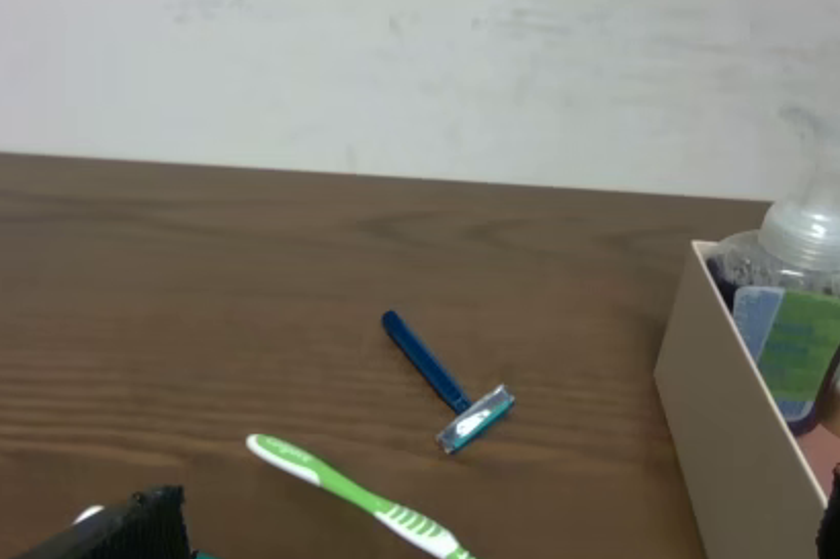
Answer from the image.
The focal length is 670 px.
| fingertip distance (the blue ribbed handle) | 11 in |
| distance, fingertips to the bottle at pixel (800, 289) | 10 in |
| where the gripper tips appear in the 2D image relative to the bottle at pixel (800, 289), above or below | below |
